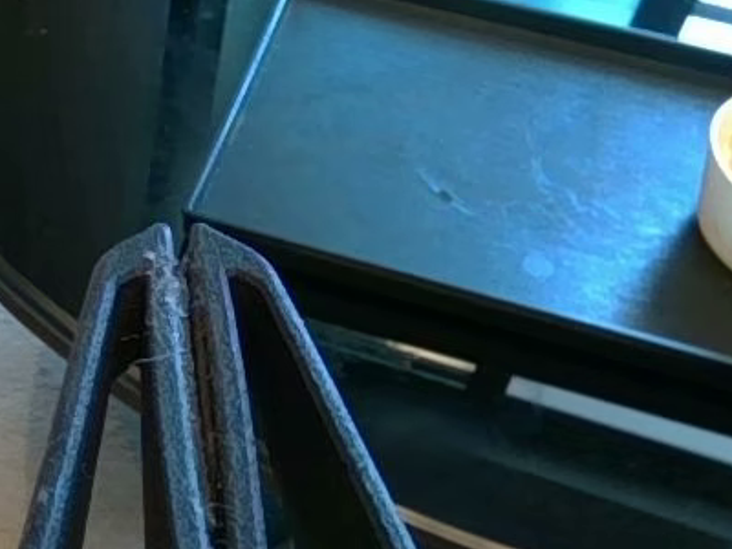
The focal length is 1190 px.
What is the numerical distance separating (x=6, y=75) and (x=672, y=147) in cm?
34.6

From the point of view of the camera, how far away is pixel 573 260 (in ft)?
1.937

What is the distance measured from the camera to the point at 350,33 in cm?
69.0

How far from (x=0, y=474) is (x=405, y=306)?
1.747 ft

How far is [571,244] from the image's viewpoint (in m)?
0.599

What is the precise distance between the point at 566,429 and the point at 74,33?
1.110ft

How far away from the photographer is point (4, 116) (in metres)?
0.590

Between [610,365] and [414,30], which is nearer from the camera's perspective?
[610,365]

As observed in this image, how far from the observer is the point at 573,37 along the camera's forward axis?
726mm

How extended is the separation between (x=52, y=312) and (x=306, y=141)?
176 mm

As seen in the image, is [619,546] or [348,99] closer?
[619,546]

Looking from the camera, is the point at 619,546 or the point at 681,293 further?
the point at 681,293

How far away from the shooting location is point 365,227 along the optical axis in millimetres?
576

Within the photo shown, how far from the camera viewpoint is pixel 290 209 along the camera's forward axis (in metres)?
0.575

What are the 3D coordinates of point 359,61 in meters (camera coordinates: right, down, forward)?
(-0.006, -0.115, 0.674)

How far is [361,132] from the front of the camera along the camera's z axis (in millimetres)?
629

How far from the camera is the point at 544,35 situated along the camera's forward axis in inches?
28.56

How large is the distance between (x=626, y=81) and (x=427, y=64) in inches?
4.27

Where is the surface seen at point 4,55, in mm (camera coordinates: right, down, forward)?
(-193, -118, 626)

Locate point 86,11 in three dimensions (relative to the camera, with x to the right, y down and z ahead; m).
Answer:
(-0.157, -0.149, 0.671)

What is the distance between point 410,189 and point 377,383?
0.125 metres
